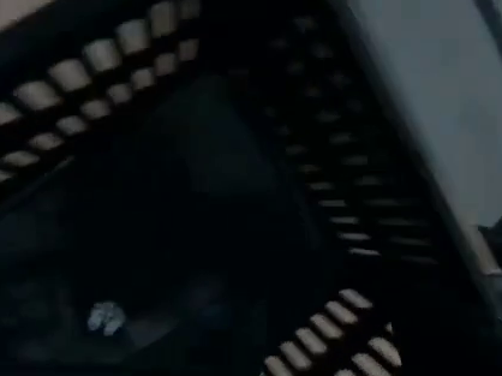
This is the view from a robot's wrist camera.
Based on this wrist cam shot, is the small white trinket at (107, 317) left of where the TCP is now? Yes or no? yes
